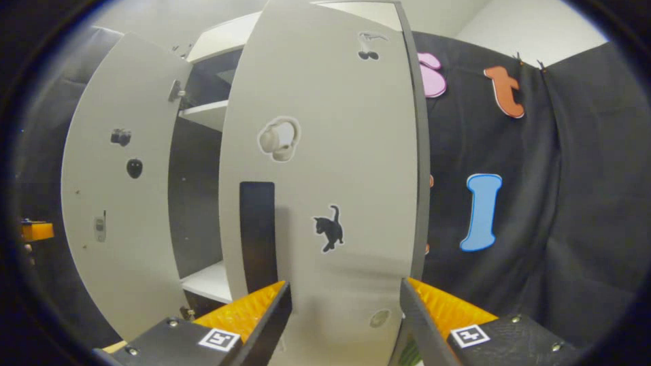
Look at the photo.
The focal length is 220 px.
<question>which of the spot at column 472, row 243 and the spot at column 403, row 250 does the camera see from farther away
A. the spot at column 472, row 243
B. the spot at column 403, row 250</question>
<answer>A</answer>
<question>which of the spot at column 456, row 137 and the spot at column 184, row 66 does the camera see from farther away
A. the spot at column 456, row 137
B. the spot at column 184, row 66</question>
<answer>A</answer>
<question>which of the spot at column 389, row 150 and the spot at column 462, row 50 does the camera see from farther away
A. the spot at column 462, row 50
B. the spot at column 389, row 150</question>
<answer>A</answer>
